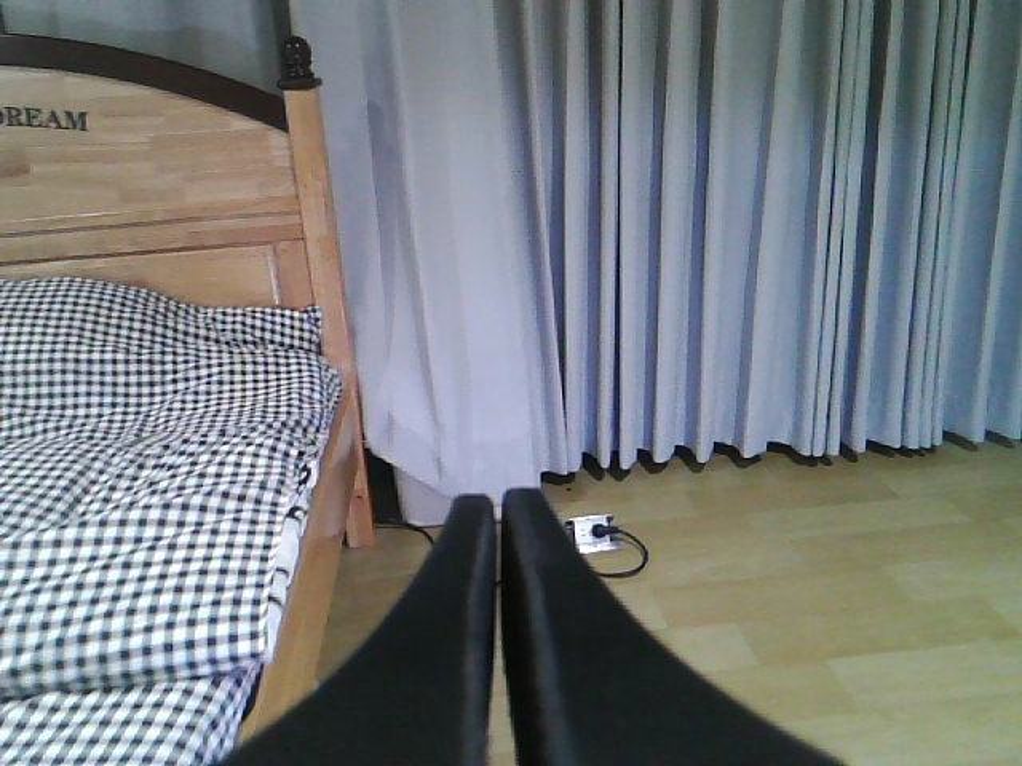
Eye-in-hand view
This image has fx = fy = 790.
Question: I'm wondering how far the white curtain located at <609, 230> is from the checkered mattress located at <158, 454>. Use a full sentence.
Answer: The straight-line distance between the checkered mattress located at <158, 454> and the white curtain located at <609, 230> is 115.2 cm.

